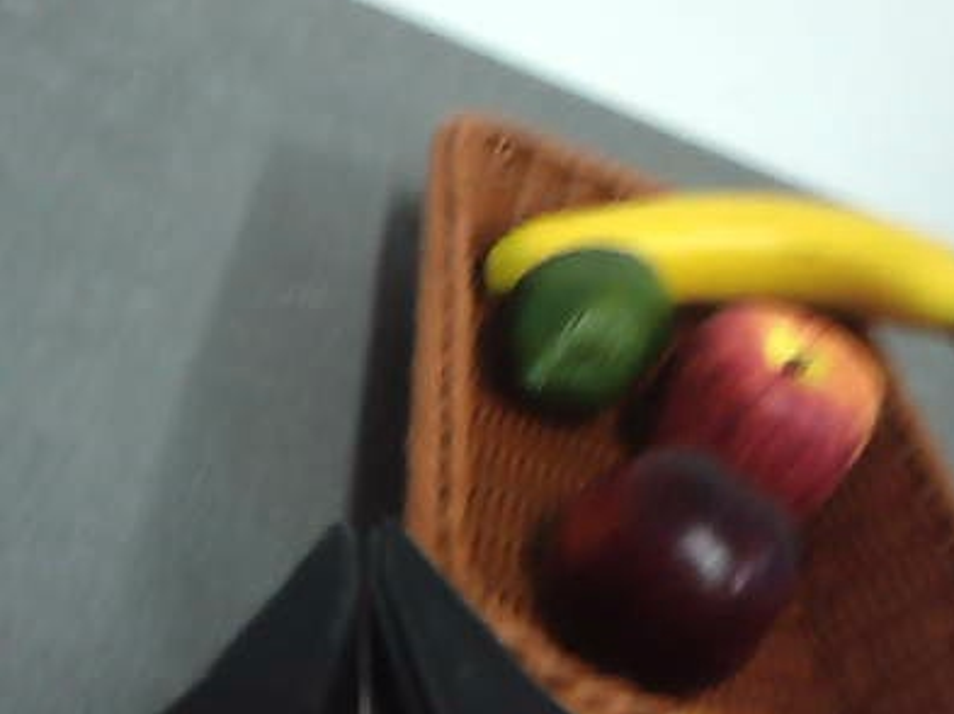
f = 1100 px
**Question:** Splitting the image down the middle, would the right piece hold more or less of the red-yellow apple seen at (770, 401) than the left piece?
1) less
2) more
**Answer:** 2

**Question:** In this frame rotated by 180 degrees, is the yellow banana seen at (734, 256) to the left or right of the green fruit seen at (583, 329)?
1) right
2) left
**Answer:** 2

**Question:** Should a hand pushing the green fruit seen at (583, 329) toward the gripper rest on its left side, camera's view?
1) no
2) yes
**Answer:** 1

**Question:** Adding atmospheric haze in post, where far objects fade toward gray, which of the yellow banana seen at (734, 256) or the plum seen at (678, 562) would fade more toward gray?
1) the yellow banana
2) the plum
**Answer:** 1

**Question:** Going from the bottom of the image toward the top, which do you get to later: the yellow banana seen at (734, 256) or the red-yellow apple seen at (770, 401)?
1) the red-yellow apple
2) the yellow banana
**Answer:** 2

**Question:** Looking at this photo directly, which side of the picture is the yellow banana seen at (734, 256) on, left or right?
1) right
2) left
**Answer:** 1

